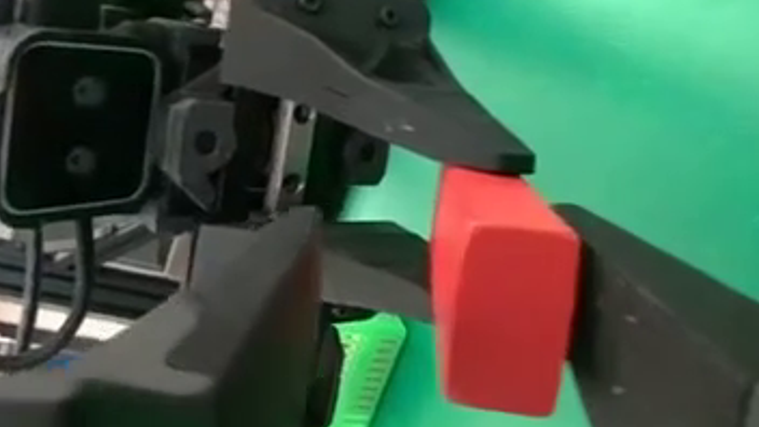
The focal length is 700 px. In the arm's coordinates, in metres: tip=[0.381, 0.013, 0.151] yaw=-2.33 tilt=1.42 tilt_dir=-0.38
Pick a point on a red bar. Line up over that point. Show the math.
Red bar: at (499, 287)
Spot straight below the gripper: (446, 237)
Gap right in the picture ≈ 0.013 m
Gap up in the picture ≈ -0.017 m
Picture right, in the arm's axes = (cos(yaw), sin(yaw)) = (cos(-2.33), sin(-2.33)) = (-0.688, -0.725)
Picture up, in the arm's axes = (-sin(yaw), cos(yaw)) = (0.725, -0.688)
Move = gap right × picture right + gap up × picture up = 0.013 × (-0.688, -0.725) + (-0.017) × (0.725, -0.688) = (-0.021, 0.002) m
Target = tip + move = (0.381, 0.013) + (-0.021, 0.002) = (0.360, 0.015) m
Length of the move = √((-0.021)² + 0.002²) = 0.021 m
Lined up before moving (within 0.02 m)? 0.021 ≥ 0.02, so no
